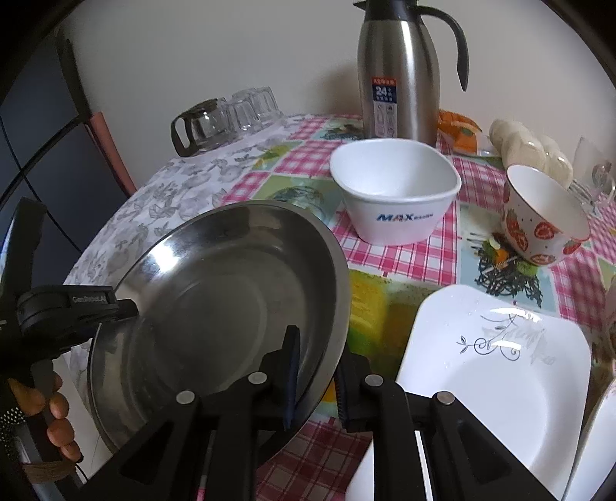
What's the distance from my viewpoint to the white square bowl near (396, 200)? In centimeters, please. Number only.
14.7
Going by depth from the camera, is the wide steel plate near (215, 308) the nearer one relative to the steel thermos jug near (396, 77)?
Yes.
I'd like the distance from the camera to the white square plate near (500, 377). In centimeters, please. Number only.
11.1
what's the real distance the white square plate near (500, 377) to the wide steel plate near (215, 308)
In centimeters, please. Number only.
21.8
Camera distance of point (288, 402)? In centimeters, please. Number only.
7.1
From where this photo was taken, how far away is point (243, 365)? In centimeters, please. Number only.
14.2
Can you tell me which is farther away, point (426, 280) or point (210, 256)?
point (210, 256)
